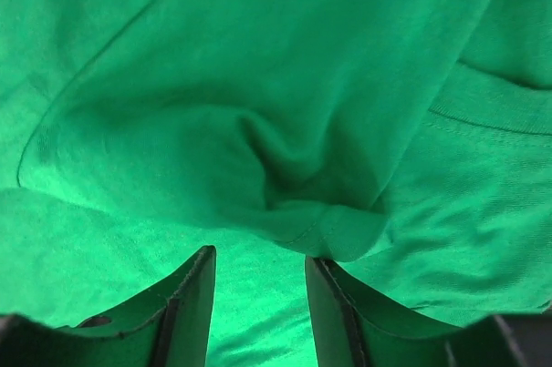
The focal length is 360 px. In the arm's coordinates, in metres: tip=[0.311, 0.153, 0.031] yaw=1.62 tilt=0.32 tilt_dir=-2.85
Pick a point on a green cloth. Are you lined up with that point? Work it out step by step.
Green cloth: at (364, 127)
Going straight down, the gripper lands at: (262, 231)
Error right in the picture: about 0.039 m
Error up in the picture: about 0.051 m
Picture right, in the arm's axes = (cos(yaw), sin(yaw)) = (cos(1.62), sin(1.62)) = (-0.049, 0.999)
Picture up, in the arm's axes = (-sin(yaw), cos(yaw)) = (-0.999, -0.049)
Move = error right * picture right + error up * picture up = 0.039 * (-0.049, 0.999) + 0.051 * (-0.999, -0.049) = (-0.053, 0.036) m
Target = tip + move = (0.311, 0.153) + (-0.053, 0.036) = (0.258, 0.189) m
Distance to move = sqrt((-0.053)^2 + 0.036^2) = 0.064 m
Lined up (within 0.02 m)? 0.064 >= 0.02, so no
